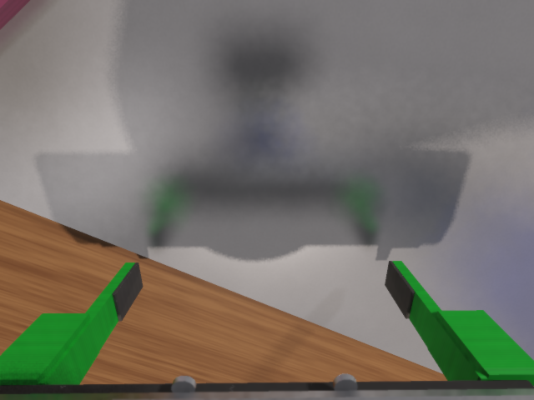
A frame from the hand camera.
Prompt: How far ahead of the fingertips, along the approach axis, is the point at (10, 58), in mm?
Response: 8 millimeters.

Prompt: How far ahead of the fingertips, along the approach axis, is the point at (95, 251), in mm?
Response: 14 millimeters.

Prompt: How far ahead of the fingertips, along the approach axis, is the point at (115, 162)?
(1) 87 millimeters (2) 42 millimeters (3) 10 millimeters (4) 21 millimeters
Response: (3) 10 millimeters

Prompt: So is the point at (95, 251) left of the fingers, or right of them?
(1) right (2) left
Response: (2) left

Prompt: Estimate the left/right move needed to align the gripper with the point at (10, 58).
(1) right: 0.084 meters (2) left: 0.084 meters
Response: (2) left: 0.084 meters

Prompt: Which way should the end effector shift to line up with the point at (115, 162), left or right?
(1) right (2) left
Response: (2) left

